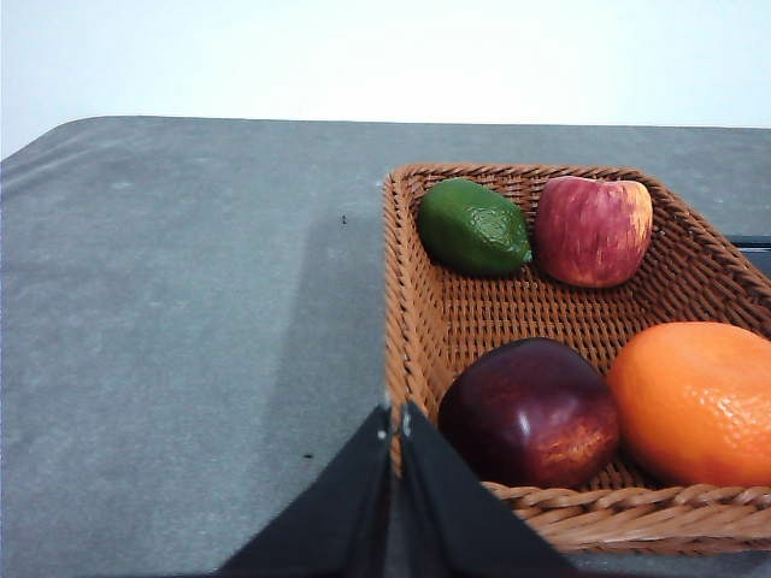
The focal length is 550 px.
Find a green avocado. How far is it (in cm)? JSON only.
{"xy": [472, 226], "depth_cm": 34.5}
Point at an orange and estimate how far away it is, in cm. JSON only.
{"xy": [695, 401], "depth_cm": 20.4}
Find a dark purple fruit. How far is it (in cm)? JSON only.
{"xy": [531, 412], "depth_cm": 19.5}
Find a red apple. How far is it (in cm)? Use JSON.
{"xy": [592, 229], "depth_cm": 32.5}
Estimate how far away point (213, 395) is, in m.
0.290
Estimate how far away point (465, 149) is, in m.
0.630
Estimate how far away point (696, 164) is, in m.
0.607
